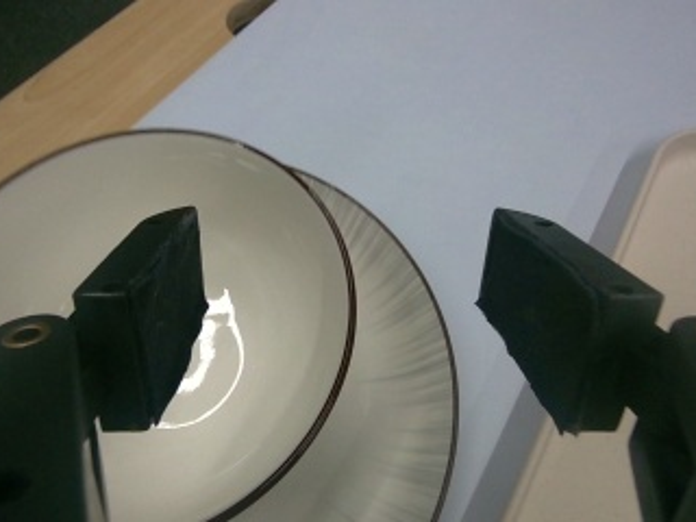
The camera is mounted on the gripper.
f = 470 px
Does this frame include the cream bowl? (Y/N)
Y.
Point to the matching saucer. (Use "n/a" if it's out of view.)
<401, 368>
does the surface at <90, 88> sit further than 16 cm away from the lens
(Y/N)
Y.
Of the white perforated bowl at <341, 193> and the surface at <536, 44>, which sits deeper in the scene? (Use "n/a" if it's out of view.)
n/a
